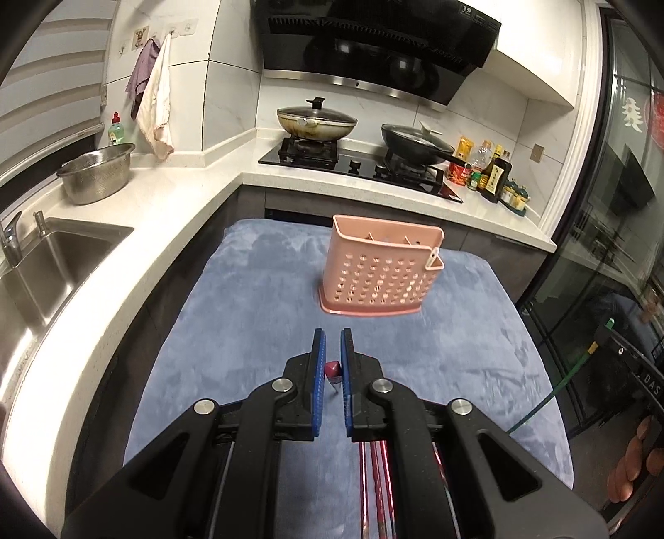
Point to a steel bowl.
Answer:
[96, 177]

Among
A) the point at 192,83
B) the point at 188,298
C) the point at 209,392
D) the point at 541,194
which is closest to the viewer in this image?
the point at 209,392

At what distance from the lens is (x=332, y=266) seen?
1.199 ft

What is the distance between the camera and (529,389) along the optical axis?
12.83 inches

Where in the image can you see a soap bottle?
(116,131)

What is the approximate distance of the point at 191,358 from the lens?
29.8 cm

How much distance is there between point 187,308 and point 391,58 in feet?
3.777

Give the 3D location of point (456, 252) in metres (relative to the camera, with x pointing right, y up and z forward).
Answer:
(0.345, 0.047, 0.650)

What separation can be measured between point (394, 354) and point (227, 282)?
0.302 m

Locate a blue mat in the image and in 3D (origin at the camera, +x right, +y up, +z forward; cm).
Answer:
[257,299], at (-12.3, -4.9, 40.7)

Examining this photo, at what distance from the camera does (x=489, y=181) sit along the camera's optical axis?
1.010 meters

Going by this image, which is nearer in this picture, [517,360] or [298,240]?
[517,360]

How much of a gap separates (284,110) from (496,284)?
927 mm

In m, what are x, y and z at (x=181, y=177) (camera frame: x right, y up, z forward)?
(-0.441, 0.268, 0.616)

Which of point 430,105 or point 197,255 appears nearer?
point 197,255

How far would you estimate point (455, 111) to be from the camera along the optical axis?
1.033 m

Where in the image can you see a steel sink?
[46,265]

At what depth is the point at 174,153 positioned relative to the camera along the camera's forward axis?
0.647 m

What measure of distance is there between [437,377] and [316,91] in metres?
1.249

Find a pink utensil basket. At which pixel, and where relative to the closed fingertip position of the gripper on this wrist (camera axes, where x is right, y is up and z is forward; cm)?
(380,270), offset (6.8, 3.3, 22.9)

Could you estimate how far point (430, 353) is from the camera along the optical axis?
0.377 meters

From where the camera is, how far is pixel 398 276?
1.221 feet
